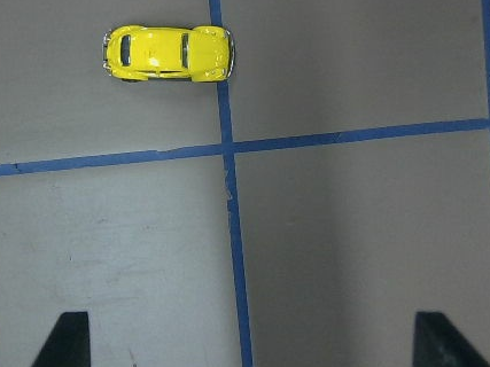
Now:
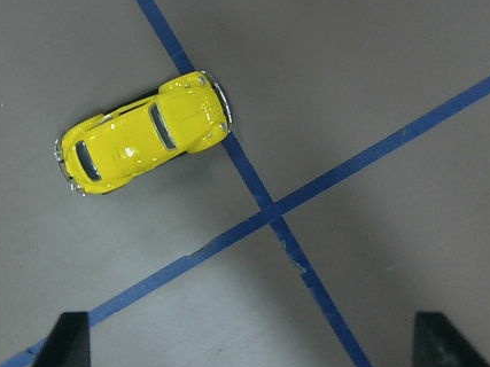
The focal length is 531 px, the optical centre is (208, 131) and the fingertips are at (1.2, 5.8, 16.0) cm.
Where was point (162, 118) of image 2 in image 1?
[188, 44]
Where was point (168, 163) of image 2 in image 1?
[175, 80]
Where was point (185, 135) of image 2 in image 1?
[196, 64]
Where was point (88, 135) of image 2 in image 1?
[134, 34]
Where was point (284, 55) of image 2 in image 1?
[285, 49]
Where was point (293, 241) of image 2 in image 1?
[233, 174]
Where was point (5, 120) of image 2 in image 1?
[81, 1]
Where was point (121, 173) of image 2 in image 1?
[144, 67]
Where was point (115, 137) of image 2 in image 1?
[152, 41]
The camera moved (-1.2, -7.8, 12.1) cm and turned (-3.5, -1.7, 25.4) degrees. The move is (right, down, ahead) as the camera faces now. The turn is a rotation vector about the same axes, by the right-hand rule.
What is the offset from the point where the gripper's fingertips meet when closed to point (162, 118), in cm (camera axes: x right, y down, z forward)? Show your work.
Match in image 1: (188, 44)
Lens distortion: small
With the camera's turn undone = (188, 44) rotated by (3.5, 1.7, -25.4) degrees = (160, 25)
Shift in y = 25 − 118 = -93 px
Pixels from centre = 25 − 131 = -106 px
Depth = (focal length × move down − pixels from centre × move ahead) / shift = (531 × (-7.8) − (-106) × 12.1) / (-93) = (-4141.8 − (-1282.6)) / (-93) = -2859.2 / (-93) = 30.7 cm
Right of the camera = (x − centre x) × depth / focal length = (162 − 208) × 30.7 / 531 = -2.7 cm
Down from the camera = (y − centre y) × depth / focal length = (118 − 131) × 30.7 / 531 = -0.8 cm
From the fingertips = (right, down, depth) − fingertips = (-2.7, -0.8, 30.7) − (1.2, 5.8, 16.0) = (-3.9, -6.6, 14.7) cm
Would the fingertips close on that exact spot? no
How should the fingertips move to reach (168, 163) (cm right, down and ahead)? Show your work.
Match in image 1: (175, 80)
Lens distortion: small
With the camera's turn undone = (175, 80) rotated by (3.5, 1.7, -25.4) degrees = (164, 64)
Shift in y = 64 − 163 = -99 px
Pixels from centre = 64 − 131 = -67 px
Depth = (focal length × move down − pixels from centre × move ahead) / shift = (531 × (-7.8) − (-67) × 12.1) / (-99) = (-4141.8 − (-810.7)) / (-99) = -3331.1 / (-99) = 33.6 cm
Right of the camera = (x − centre x) × depth / focal length = (168 − 208) × 33.6 / 531 = -2.5 cm
Down from the camera = (y − centre y) × depth / focal length = (163 − 131) × 33.6 / 531 = 2.0 cm
From the fingertips = (right, down, depth) − fingertips = (-2.5, 2.0, 33.6) − (1.2, 5.8, 16.0) = (-3.7, -3.8, 17.6) cm
Would the fingertips close on that exact spot? no
